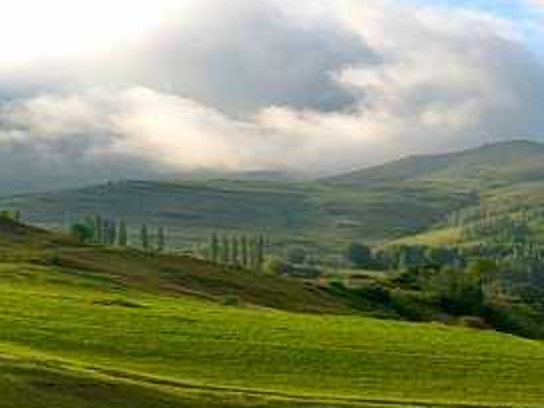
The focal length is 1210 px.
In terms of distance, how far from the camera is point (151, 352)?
7774 cm

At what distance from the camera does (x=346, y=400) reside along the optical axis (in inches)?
2540

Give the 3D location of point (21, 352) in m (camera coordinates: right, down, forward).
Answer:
(-13.40, 8.29, 71.39)

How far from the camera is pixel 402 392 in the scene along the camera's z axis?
71.2 meters

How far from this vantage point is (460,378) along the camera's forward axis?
78139 mm

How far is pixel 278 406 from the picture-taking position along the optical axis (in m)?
61.3

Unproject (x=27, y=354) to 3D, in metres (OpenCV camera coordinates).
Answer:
(-12.95, 8.32, 70.67)

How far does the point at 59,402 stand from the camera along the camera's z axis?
57.5 metres

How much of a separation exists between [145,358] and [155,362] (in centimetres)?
128

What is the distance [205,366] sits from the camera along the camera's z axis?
246 ft

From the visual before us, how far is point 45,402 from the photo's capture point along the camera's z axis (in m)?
56.9

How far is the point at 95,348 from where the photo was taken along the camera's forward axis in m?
77.9

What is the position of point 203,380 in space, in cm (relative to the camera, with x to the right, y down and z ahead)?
(-337, 985, 6944)
